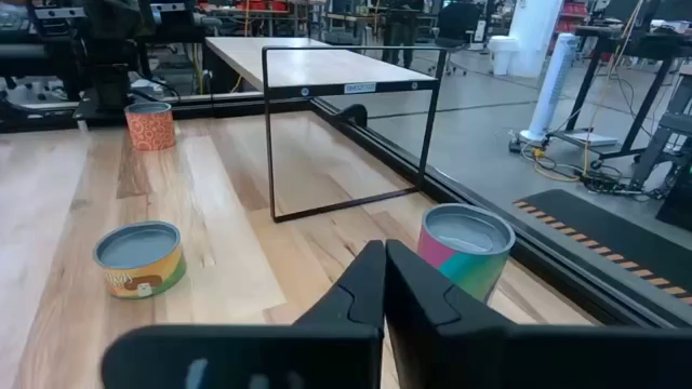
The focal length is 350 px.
<question>Give me the range from the camera to the surface at (455, 161). Report lengths in meters.</question>
<answer>That's 2.61 meters.</answer>
<question>Could you check if the surface at (477, 58) is closer to the camera than 9 meters?</question>
<answer>yes</answer>
<question>I'm wondering how far the surface at (327, 56) is from the surface at (662, 17). Report lengths in meters.</question>
<answer>Somewhere around 2.75 meters.</answer>
<question>What's nearer the camera in this picture, the surface at (549, 150) or the surface at (662, 17)?</question>
<answer>I'd say the surface at (662, 17).</answer>
<question>Depth check: which is nearer the camera, the surface at (572, 318) or the surface at (613, 185)?</question>
<answer>The nearer one is the surface at (572, 318).</answer>
<question>Depth estimate for the surface at (327, 56), please. Report lengths in meters.</question>
<answer>Roughly 0.49 meters from the viewpoint.</answer>
